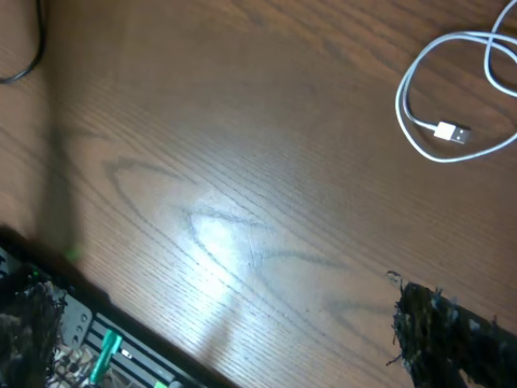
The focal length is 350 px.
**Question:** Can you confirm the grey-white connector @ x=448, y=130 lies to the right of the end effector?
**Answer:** Yes.

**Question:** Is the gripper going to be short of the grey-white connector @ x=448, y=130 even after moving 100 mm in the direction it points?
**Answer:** Yes.

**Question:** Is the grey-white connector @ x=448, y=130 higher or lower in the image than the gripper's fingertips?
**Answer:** Higher.

